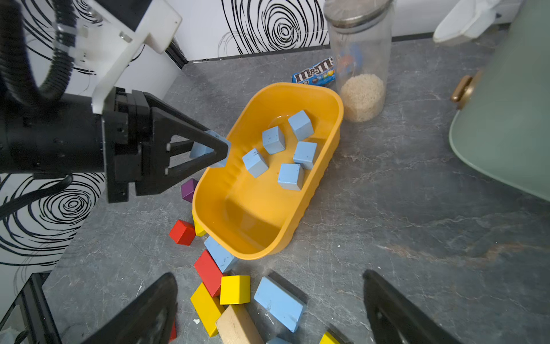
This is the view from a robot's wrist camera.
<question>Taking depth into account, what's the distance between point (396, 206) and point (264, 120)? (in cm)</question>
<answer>25 cm</answer>
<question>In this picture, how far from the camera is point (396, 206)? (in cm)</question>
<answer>24 cm</answer>
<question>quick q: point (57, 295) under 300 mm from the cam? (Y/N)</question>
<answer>N</answer>
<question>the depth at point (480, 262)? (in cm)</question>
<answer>19 cm</answer>
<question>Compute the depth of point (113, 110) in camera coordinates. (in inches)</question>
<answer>5 in</answer>
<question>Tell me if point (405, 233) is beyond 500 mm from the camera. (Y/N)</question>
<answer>N</answer>
